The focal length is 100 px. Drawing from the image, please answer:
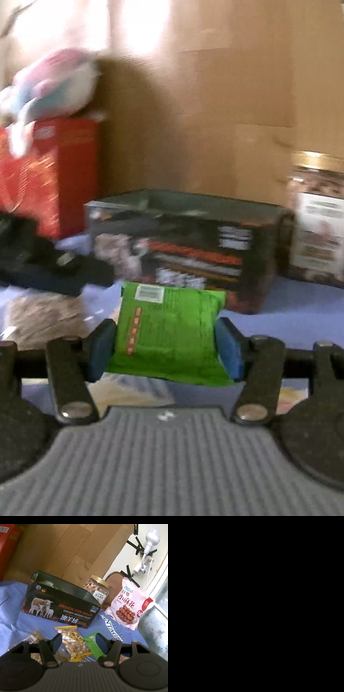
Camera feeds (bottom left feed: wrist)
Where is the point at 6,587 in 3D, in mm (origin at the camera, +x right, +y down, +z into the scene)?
(-238, -68, 219)

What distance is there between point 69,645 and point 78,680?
0.491 ft

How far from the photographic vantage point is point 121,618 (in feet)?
1.63

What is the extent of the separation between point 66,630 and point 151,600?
500 mm

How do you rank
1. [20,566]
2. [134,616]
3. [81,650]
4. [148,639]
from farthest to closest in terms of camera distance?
[148,639] > [134,616] > [20,566] > [81,650]

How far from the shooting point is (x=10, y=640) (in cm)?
12.1

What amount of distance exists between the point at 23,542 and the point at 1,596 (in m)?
0.22

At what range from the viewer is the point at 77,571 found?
397 mm

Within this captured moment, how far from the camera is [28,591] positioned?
7.15 inches

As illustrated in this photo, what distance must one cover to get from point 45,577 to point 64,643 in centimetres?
21.8

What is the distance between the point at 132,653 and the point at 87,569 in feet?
1.30

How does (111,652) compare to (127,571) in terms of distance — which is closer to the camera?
(111,652)

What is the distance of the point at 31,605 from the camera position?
0.651ft

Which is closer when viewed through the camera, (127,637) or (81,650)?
(81,650)

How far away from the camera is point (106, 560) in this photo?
402mm

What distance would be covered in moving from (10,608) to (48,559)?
9.51 inches

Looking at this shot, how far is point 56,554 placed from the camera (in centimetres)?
32.1

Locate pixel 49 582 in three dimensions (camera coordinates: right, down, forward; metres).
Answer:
(-0.113, -0.086, 0.299)

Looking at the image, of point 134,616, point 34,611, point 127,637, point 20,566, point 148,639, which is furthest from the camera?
point 148,639

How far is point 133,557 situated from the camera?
433mm

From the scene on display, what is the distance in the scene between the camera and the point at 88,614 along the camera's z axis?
0.27 metres

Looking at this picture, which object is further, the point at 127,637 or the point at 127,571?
the point at 127,571

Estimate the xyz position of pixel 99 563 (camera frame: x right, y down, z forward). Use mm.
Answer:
(74, -205, 403)
